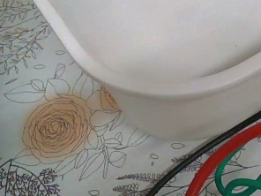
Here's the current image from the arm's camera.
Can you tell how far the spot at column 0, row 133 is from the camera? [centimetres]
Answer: Looks like 20.3 centimetres.
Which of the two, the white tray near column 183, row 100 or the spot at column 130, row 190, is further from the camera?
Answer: I think the spot at column 130, row 190.
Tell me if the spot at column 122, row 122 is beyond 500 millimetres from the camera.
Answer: No.
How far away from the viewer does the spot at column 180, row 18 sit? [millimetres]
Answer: Around 221 millimetres.
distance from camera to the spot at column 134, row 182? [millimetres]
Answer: It's roughly 168 millimetres from the lens.
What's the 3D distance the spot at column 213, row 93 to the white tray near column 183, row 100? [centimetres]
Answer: About 1.1 centimetres, straight-line.
